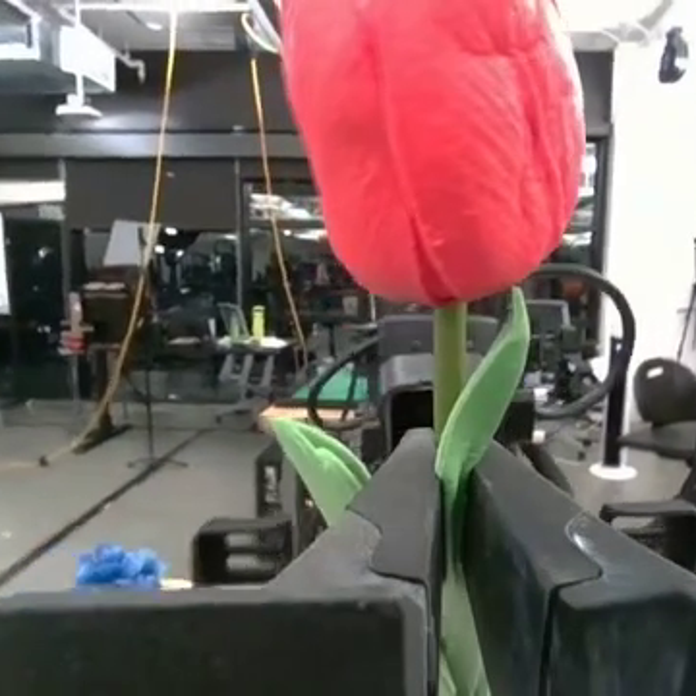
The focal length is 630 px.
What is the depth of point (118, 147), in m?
4.861
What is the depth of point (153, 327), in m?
4.485
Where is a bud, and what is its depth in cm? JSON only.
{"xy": [432, 144], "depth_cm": 8.1}
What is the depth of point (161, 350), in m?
4.482
